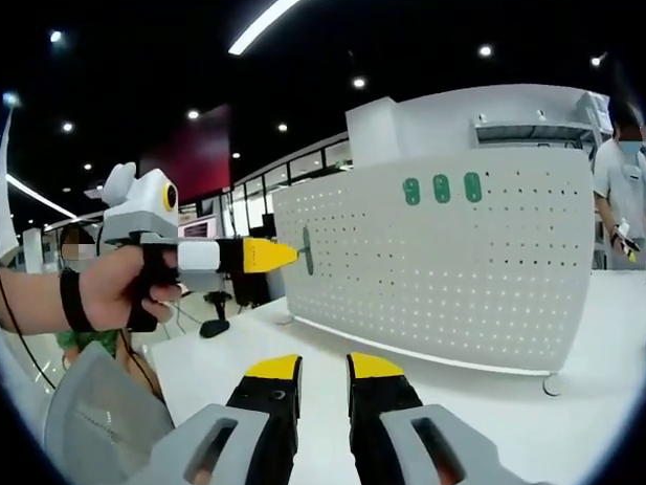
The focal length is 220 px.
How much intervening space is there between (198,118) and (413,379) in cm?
105.5

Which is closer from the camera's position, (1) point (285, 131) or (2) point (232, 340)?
(2) point (232, 340)

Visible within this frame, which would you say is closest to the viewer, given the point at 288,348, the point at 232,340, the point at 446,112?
the point at 288,348

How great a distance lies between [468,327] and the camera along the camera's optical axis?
29.6 centimetres

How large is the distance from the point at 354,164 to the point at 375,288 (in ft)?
8.765

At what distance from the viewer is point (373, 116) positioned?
2508 millimetres

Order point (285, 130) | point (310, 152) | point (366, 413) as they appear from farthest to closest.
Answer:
point (310, 152), point (285, 130), point (366, 413)

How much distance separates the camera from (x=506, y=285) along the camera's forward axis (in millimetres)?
247

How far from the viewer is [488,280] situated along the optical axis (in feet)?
0.879

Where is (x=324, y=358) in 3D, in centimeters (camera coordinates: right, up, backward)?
(0.2, -24.2, -41.6)

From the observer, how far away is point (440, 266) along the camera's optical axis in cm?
32.4

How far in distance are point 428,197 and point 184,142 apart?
89.1cm

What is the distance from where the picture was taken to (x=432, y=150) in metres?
2.304

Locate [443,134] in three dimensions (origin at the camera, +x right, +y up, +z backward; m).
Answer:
(1.453, 1.326, -2.169)

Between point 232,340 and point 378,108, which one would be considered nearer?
point 232,340

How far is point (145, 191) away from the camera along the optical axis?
14.0 cm

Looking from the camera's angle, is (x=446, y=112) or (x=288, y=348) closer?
(x=288, y=348)

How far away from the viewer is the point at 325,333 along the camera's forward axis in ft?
1.717

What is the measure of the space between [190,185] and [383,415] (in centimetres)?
89.4

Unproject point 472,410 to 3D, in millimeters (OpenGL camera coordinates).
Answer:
(221, -243, -196)

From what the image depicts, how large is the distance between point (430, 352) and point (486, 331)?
0.393ft

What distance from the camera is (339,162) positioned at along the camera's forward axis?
3.825 m

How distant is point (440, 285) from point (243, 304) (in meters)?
2.866
